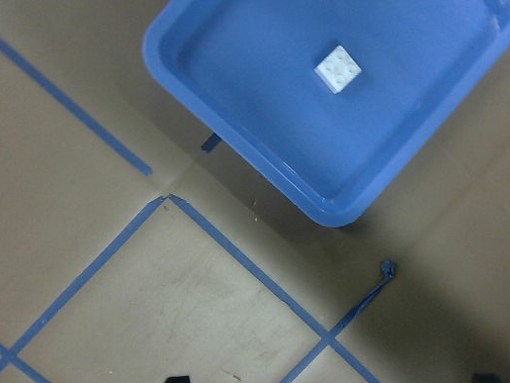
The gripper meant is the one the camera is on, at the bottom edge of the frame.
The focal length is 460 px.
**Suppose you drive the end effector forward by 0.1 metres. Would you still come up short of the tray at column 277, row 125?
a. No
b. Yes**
b

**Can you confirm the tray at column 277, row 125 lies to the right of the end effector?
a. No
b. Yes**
a

